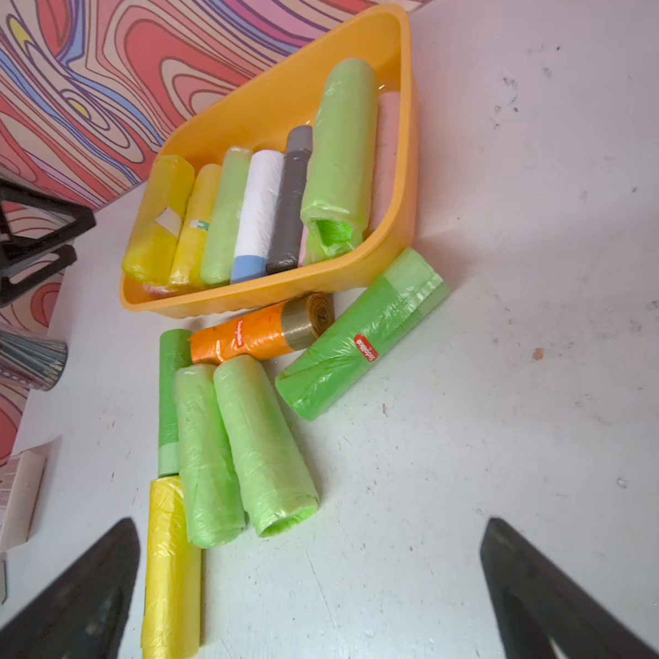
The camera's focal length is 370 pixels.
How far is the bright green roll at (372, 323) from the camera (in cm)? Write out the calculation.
Real span ≈ 14.1 cm
Endpoints: (288, 403), (431, 268)
Apparent span = sqrt((431 - 288)^2 + (403 - 268)^2) = 197 px
Depth = focal length * real span / apparent span = 370 * 14.1 / 197 = 26.5 cm
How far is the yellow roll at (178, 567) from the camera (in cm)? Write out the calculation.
Real span ≈ 4.5 cm
Endpoints: (147, 566), (201, 569)
Apparent span = sqrt((201 - 147)^2 + (569 - 566)^2) = 54 px
Depth = focal length * real span / apparent span = 370 * 4.5 / 54 = 30.8 cm
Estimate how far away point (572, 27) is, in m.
0.303
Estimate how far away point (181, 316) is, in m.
0.442
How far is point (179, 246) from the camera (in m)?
0.426
